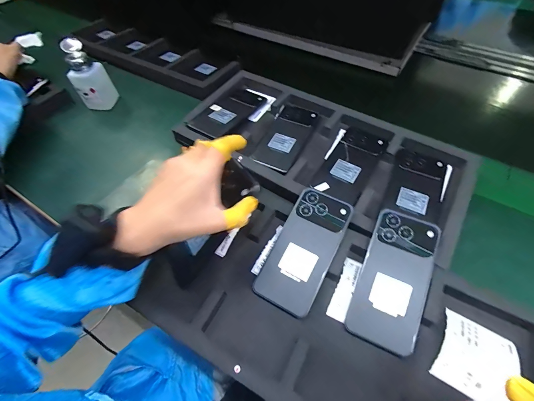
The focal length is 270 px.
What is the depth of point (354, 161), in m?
0.447
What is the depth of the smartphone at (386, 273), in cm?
33.1
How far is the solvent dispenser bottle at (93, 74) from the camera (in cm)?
55.3
